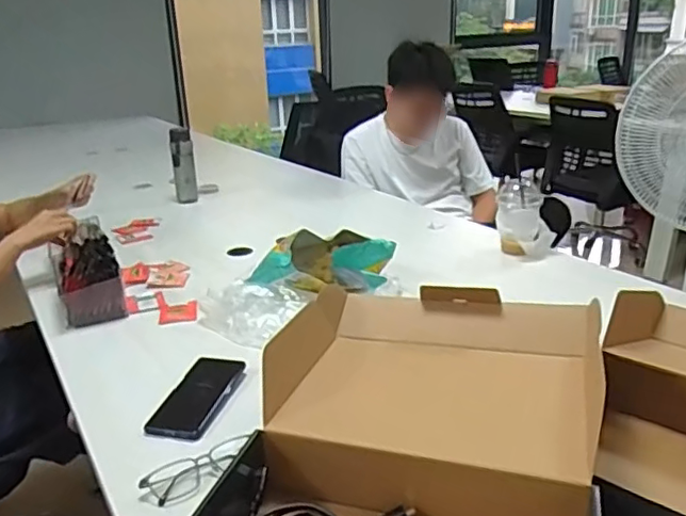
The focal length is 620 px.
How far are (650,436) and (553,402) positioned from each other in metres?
0.160

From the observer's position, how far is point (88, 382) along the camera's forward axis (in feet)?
2.829

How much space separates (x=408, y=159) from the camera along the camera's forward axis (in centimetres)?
200.8

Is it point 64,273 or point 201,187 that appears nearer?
point 64,273

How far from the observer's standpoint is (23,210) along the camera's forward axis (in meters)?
1.538

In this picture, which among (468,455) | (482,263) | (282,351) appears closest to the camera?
(468,455)

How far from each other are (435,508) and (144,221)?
120.9cm

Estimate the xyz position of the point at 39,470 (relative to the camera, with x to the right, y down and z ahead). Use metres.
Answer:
(-0.834, 0.585, 1.700)

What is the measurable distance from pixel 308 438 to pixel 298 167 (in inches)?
57.97

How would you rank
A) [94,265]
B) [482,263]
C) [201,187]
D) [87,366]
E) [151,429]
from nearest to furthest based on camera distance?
1. [151,429]
2. [87,366]
3. [94,265]
4. [482,263]
5. [201,187]

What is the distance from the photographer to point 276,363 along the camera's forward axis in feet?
2.254

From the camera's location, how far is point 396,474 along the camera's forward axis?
2.033 ft

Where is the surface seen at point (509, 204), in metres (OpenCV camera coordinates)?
(0.353, -0.114, 1.309)

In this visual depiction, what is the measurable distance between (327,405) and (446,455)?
148 millimetres

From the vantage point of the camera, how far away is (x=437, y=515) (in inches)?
24.16

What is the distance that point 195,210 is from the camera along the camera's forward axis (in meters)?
1.744

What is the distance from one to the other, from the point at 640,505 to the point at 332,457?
11.83 inches

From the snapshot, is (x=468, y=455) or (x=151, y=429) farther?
(x=151, y=429)

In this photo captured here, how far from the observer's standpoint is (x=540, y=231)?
4.291ft

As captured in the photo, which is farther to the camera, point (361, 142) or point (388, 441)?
point (361, 142)

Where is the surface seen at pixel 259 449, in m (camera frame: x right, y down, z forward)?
(-0.086, 0.198, 0.638)

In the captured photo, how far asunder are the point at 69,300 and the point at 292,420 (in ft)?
1.851

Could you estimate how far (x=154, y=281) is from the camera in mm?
1219
